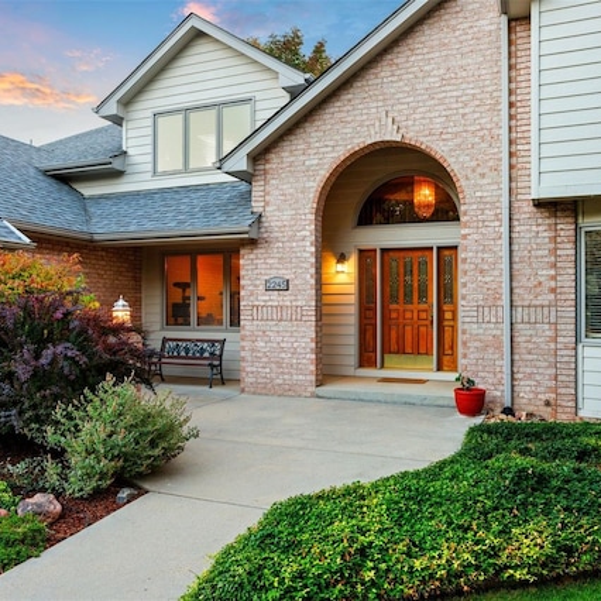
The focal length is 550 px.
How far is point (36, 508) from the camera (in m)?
4.160
